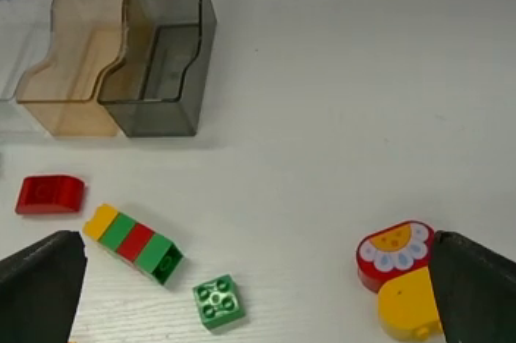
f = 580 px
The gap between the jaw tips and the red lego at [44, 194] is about 42.8 cm.
